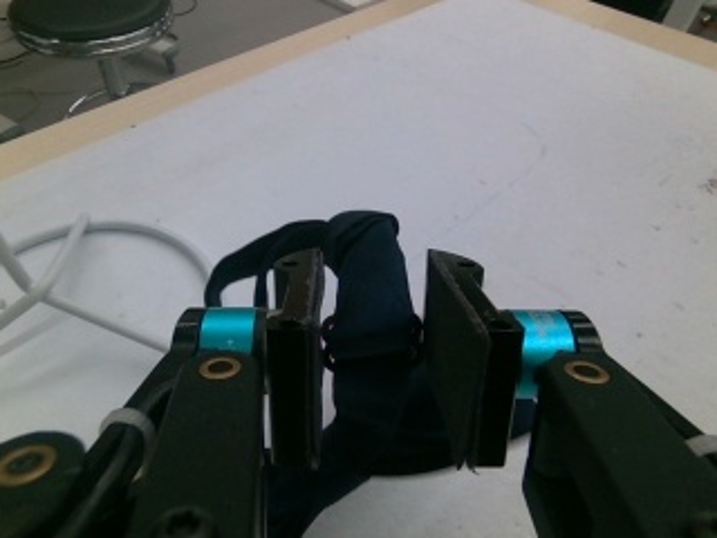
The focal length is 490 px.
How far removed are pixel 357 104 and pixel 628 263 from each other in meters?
0.201

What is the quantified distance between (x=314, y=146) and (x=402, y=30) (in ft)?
0.620

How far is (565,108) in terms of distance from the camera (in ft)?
1.189

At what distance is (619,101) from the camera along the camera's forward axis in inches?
14.70

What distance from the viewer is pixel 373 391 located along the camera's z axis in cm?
9.7

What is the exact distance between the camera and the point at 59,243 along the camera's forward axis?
244 millimetres

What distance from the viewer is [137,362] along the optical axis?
8.06 inches

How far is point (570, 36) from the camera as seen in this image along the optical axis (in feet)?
1.456

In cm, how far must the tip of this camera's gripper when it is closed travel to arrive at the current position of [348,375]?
2.3

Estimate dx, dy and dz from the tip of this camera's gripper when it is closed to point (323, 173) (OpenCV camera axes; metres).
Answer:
(-0.024, -0.065, 0.181)

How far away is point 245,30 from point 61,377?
75.56 inches

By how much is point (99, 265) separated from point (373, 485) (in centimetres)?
16.8

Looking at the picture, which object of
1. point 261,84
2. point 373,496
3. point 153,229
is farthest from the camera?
point 261,84

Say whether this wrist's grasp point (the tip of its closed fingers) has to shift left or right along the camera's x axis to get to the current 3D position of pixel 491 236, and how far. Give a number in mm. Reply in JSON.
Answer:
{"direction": "right", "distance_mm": 70}

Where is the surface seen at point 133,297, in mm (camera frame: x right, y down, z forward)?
(-108, 13, 226)

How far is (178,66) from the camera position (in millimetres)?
1607

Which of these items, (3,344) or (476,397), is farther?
(3,344)

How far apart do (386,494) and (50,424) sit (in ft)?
0.440

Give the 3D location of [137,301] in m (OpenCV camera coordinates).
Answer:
(-0.105, 0.015, 0.225)

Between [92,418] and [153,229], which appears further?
[153,229]

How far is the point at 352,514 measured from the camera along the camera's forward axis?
0.568 feet

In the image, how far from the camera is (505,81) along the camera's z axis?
1.256 feet

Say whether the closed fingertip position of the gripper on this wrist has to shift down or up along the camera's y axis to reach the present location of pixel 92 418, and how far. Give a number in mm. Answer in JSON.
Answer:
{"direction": "down", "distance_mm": 52}

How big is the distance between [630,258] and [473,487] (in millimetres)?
158

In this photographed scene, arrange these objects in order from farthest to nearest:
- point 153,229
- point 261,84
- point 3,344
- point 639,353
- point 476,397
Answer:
point 261,84, point 153,229, point 639,353, point 3,344, point 476,397

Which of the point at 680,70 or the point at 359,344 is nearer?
the point at 359,344

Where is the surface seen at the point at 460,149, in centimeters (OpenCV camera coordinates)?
(6.6, -7.8, 32.1)
